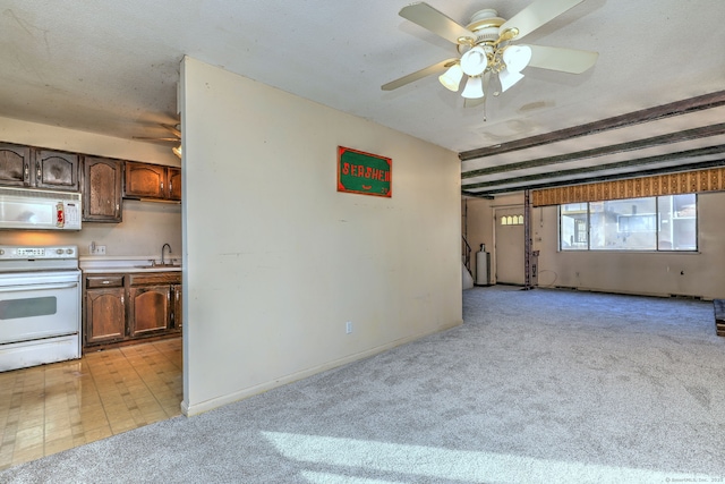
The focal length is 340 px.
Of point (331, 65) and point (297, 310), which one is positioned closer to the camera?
point (331, 65)

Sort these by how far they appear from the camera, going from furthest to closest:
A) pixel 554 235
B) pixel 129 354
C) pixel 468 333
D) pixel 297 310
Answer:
pixel 554 235
pixel 468 333
pixel 129 354
pixel 297 310

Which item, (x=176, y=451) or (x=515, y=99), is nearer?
(x=176, y=451)

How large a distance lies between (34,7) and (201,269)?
171 centimetres

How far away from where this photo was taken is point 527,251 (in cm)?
872

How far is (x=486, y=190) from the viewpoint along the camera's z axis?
8.80 m

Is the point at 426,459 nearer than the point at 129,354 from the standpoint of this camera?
Yes

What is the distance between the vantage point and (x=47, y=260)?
3648 mm

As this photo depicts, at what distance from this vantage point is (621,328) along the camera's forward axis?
4605 millimetres

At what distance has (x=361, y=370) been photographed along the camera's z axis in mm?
3209

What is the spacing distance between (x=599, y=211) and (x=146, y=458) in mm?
9275

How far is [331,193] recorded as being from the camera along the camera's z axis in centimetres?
331

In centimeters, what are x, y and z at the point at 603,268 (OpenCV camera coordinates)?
(548, 59, 772)

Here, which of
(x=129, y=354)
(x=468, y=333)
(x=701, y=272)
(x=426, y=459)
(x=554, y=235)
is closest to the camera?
(x=426, y=459)

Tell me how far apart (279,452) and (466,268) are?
786 centimetres

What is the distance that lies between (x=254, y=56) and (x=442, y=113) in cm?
192

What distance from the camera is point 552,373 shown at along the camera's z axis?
3.07 metres

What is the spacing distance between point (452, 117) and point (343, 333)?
2.51 m

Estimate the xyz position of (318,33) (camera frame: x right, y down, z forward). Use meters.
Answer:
(-0.27, -1.31, 2.13)

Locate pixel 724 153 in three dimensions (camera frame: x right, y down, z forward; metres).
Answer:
(5.68, -1.39, 5.32)

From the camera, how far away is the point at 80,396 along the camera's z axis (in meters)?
2.72

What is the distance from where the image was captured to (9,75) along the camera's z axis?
2600mm

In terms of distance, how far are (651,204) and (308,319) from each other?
7926mm
